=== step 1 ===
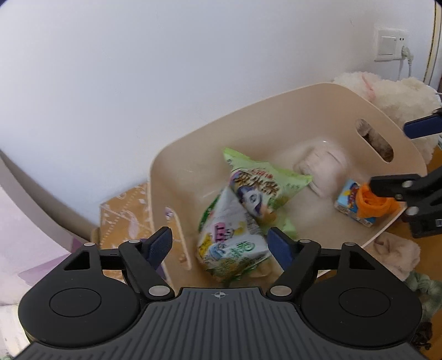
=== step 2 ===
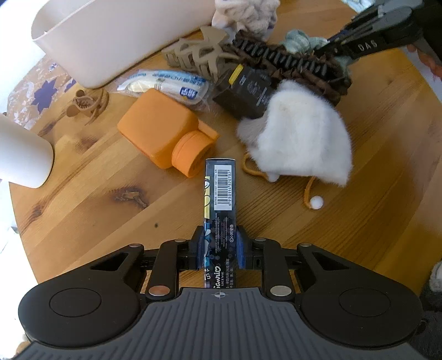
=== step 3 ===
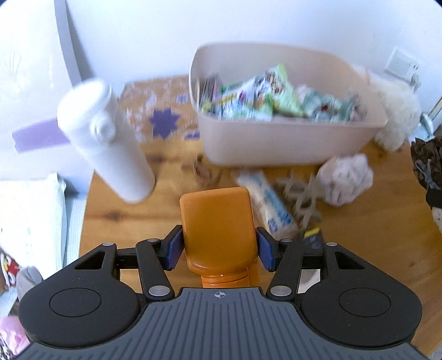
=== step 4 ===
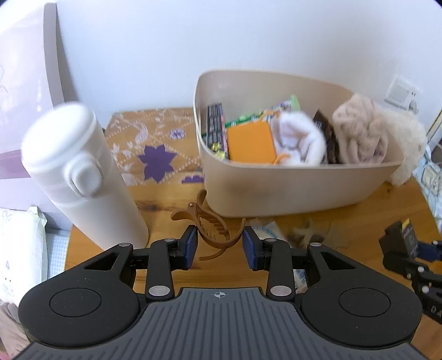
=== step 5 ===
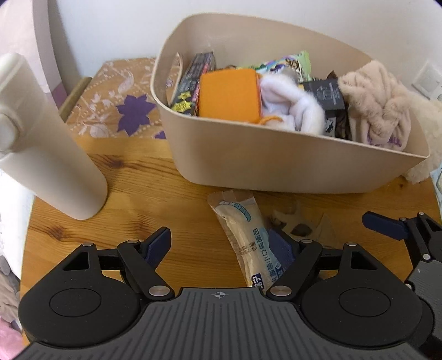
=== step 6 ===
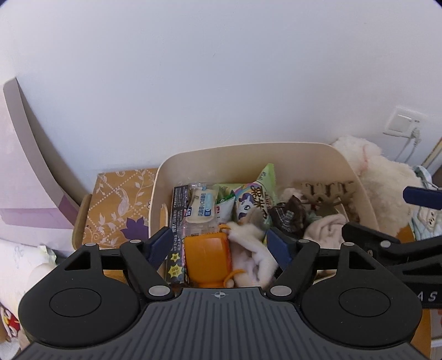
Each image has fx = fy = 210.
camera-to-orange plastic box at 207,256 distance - 238 millimetres.
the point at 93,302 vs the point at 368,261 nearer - The point at 93,302.
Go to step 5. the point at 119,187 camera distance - 223 millimetres.
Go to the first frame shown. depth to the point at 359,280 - 56 millimetres.
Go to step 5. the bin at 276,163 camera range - 161 millimetres.
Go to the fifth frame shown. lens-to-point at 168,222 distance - 211 millimetres.
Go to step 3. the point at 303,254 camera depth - 88 millimetres.
